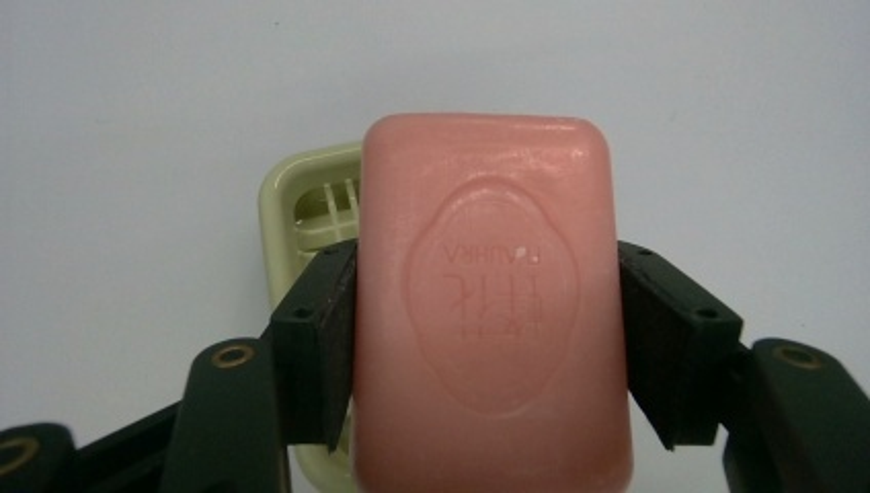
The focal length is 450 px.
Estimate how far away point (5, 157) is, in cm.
20.0
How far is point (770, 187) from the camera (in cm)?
21.1
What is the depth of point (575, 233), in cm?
8.3
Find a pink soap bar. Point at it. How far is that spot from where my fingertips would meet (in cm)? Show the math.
Where the fingertips would meet: pixel (473, 276), depth ≈ 11.4 cm
Pink soap bar: pixel (491, 395), depth ≈ 7.5 cm
Forward = object depth - fingertip depth = 7.5 - 11.4 = -3.9 cm
Right of the fingertips ≈ 0.0 cm
Down from the fingertips ≈ 1.8 cm
Total distance = √(forward² + right² + down²) = √((-3.9)² + 0.0² + 1.8²) = 4.3 cm
